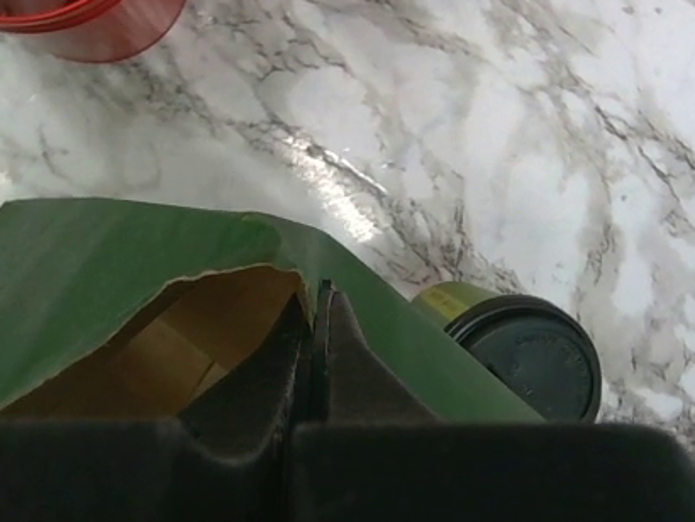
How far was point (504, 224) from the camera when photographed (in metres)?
0.419

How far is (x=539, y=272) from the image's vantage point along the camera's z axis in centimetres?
43.0

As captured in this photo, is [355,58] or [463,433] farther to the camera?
[355,58]

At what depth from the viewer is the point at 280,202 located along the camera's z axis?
1.284 ft

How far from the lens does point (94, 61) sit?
0.357 m

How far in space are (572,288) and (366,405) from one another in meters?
0.380

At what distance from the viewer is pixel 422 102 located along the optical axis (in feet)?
1.294

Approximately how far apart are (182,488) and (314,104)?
14.08 inches

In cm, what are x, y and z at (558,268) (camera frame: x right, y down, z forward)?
(13.7, 0.5, 43.2)

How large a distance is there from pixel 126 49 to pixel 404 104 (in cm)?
16.0

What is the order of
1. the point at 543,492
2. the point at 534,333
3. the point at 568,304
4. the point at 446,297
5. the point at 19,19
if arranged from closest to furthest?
the point at 543,492 < the point at 19,19 < the point at 534,333 < the point at 446,297 < the point at 568,304

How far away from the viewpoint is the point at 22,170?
1.188 ft

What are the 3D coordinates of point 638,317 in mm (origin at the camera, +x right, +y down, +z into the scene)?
(196, 38, 450)

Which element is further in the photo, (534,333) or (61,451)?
(534,333)

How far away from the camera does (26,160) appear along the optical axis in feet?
1.185

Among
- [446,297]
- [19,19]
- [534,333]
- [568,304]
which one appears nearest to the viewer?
[19,19]

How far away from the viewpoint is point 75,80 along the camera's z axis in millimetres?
358

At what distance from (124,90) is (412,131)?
167 mm

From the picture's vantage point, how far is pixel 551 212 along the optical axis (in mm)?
423

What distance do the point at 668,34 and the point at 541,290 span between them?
0.601ft

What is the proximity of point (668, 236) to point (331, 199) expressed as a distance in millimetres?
230

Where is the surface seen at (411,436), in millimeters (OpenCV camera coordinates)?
(3, 9, 34)

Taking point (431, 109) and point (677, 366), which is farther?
point (677, 366)
